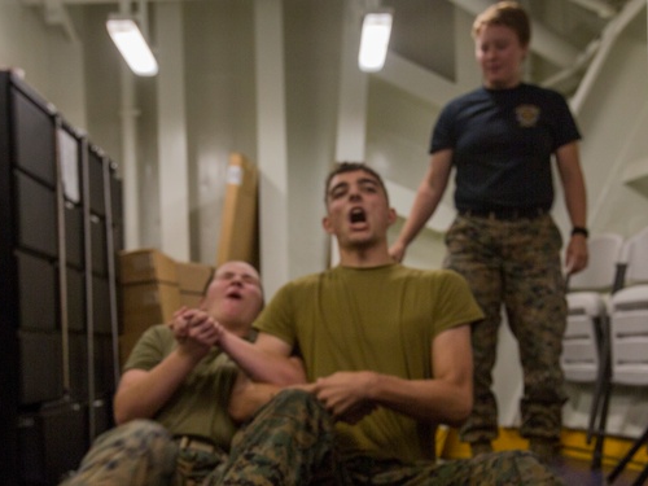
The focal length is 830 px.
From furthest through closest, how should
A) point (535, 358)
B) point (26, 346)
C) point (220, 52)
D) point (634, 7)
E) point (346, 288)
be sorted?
point (220, 52)
point (634, 7)
point (26, 346)
point (535, 358)
point (346, 288)

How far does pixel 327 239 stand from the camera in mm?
5907

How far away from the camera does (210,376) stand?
2162 mm

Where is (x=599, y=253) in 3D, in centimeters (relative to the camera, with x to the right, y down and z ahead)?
(136, 5, 414)

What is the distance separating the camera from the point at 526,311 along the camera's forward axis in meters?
2.57

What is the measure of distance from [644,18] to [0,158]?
3.12 meters

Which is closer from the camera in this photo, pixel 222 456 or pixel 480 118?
pixel 222 456

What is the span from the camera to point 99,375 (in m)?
4.56

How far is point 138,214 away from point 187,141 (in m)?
0.63

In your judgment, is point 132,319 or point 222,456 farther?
point 132,319

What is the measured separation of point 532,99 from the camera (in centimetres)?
271

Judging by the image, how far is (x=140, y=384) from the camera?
2.06 m

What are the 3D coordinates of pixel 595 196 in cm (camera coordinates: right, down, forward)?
(146, -25, 451)

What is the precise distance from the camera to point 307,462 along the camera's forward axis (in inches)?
58.7

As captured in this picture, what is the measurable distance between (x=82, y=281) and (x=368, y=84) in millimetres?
2498

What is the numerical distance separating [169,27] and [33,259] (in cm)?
281

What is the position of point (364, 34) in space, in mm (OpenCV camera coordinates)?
(233, -1190, 4766)

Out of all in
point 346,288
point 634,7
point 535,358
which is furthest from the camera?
point 634,7

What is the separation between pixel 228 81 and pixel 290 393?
4837mm

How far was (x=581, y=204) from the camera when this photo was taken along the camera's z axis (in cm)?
272

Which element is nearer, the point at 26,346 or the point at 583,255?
the point at 583,255

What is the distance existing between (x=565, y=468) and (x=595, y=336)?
0.77m

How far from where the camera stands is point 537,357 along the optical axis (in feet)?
8.38
